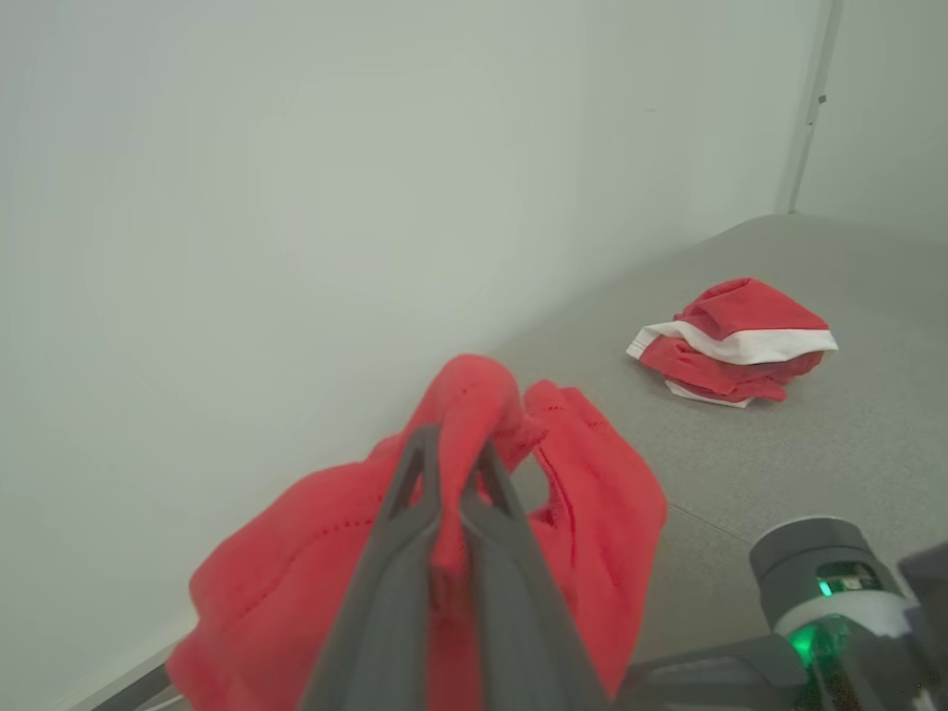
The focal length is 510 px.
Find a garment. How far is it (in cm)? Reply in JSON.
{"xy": [745, 340], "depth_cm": 47.0}
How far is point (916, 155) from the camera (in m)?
1.25
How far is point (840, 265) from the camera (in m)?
0.82
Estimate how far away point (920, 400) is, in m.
0.50
